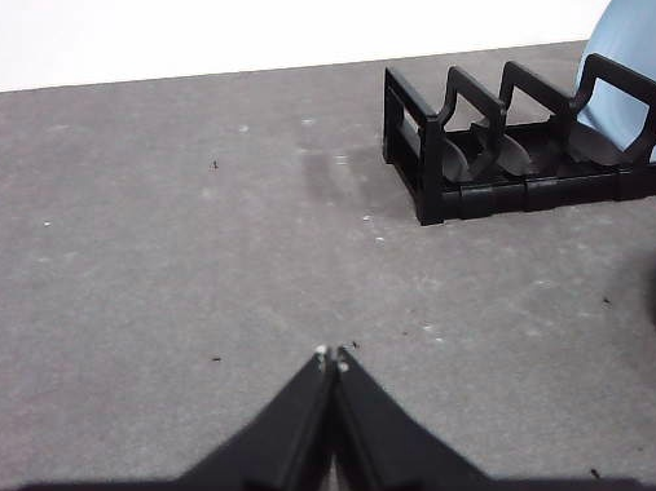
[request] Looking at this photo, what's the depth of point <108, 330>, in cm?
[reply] About 32.5 centimeters
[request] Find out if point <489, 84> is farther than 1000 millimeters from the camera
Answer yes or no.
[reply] No
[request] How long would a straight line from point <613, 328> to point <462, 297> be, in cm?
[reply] About 7.9 centimeters
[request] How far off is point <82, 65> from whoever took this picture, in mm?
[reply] About 697 millimeters
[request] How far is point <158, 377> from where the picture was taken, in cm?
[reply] About 29.3 centimeters
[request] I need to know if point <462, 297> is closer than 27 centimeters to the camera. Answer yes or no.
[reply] No
